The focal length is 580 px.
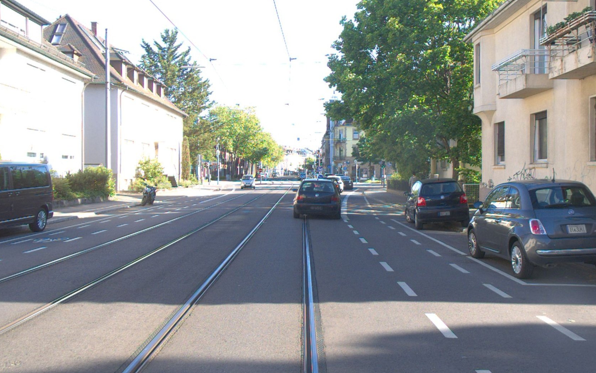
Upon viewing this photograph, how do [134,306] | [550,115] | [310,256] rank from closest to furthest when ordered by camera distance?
1. [134,306]
2. [310,256]
3. [550,115]

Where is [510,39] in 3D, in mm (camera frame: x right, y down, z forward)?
(7454, -4894, 19883)

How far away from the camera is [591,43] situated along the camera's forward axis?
14.2 metres

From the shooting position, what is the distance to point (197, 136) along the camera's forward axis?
224ft

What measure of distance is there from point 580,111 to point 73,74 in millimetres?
27818

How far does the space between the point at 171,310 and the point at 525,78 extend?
1339 centimetres

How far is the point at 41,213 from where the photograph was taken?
56.8ft

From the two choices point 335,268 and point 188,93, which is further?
point 188,93

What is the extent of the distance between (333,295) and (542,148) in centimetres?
1338

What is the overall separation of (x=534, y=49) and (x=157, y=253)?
13.4 m

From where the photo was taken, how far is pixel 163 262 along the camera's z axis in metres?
10.3

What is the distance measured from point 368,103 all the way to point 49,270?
1927cm

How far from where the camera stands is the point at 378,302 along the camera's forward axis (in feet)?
23.4

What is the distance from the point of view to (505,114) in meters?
20.5

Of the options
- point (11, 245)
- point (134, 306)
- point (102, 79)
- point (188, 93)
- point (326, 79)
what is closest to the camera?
point (134, 306)

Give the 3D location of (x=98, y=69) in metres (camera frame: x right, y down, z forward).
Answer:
(-14.60, -8.18, 42.65)

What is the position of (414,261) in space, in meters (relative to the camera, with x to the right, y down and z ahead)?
(2.15, 1.31, 10.63)

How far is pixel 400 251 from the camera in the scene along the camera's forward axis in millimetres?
11736

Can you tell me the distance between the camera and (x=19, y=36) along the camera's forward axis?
2910 cm

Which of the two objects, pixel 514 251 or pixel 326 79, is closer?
pixel 514 251

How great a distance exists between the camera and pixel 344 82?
26.2 meters

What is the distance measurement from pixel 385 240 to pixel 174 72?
5694 centimetres

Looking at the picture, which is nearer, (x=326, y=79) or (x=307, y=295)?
(x=307, y=295)
